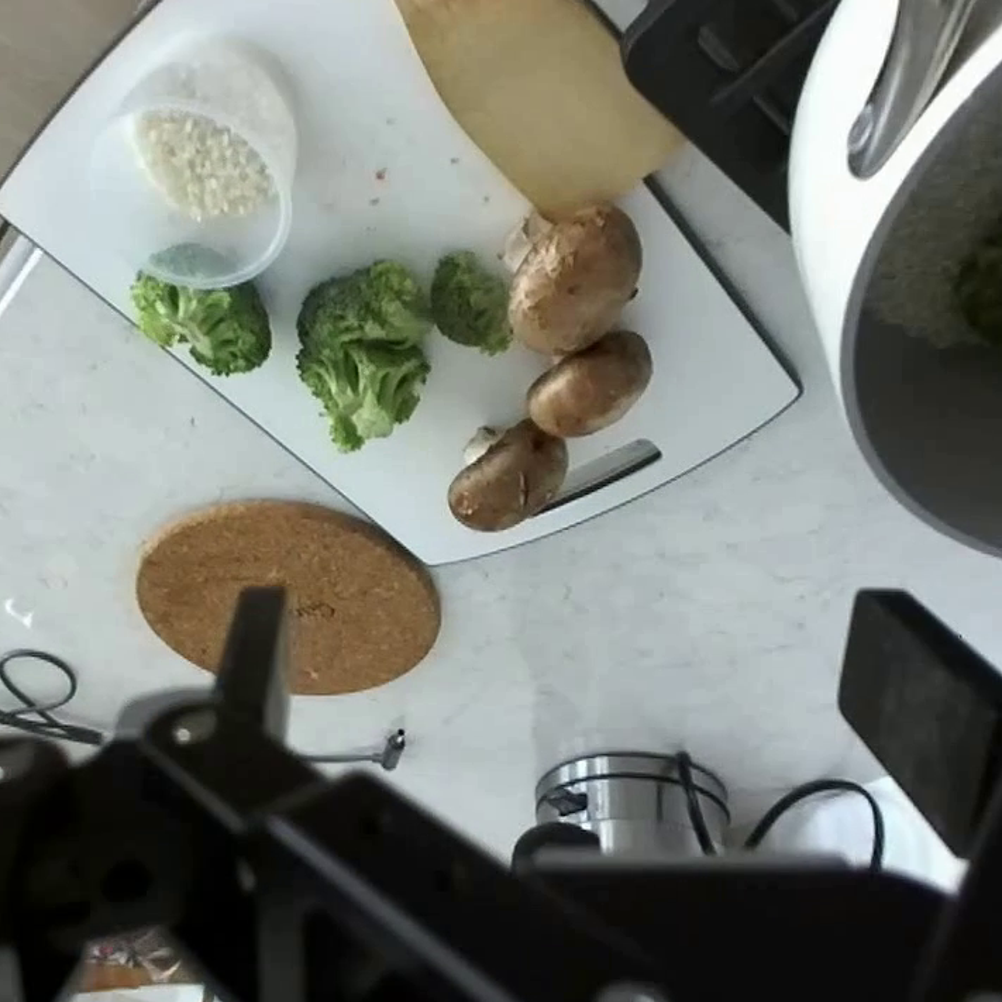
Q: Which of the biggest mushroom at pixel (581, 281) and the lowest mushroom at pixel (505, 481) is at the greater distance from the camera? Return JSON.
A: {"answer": "lowest mushroom"}
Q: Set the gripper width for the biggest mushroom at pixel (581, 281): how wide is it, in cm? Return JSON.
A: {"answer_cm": 4.8}
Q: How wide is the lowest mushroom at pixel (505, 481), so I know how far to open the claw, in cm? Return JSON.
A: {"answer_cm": 4.1}
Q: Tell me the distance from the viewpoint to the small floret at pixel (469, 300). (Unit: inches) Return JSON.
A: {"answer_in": 16.0}
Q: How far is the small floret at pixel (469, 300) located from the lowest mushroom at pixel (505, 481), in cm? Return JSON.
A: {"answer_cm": 8.6}
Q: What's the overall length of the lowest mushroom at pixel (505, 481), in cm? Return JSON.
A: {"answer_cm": 5.8}
